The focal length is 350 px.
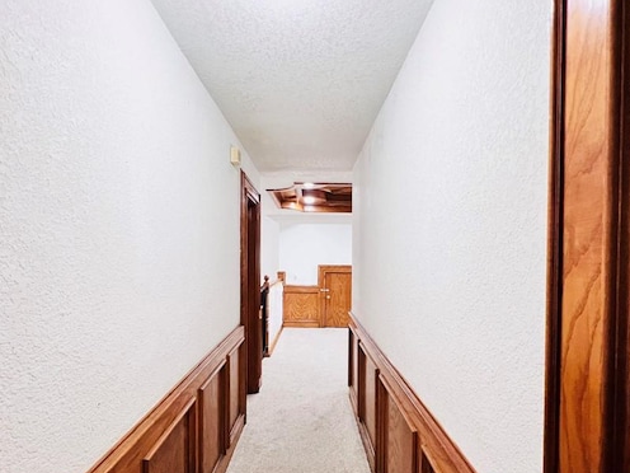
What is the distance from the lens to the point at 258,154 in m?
3.09

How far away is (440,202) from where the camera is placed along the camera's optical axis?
1159mm

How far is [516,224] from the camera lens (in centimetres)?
74

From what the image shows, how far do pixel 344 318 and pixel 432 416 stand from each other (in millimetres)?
6054

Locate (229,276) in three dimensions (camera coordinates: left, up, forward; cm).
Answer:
(61, -29, 241)

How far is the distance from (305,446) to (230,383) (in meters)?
0.75

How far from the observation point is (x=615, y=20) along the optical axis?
53 centimetres

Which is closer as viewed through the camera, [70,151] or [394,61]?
[70,151]

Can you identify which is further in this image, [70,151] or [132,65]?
[132,65]

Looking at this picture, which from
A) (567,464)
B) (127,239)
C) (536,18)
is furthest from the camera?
(127,239)

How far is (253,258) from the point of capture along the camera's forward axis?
3.41m

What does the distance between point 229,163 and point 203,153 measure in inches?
21.9

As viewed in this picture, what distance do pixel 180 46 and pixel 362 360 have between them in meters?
2.34

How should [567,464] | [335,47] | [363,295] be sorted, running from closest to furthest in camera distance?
[567,464]
[335,47]
[363,295]

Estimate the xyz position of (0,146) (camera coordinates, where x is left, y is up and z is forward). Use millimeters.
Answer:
(565, 158, 615)

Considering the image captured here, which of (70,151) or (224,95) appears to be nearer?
(70,151)

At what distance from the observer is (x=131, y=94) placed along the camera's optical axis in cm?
109

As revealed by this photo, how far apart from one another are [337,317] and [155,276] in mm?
6201

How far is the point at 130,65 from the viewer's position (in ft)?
3.57

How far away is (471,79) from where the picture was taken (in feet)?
3.17

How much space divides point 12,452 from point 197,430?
113 cm

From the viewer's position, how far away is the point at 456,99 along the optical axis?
1.06 meters

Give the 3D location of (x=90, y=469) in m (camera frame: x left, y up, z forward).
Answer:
(0.56, -0.59, 0.80)
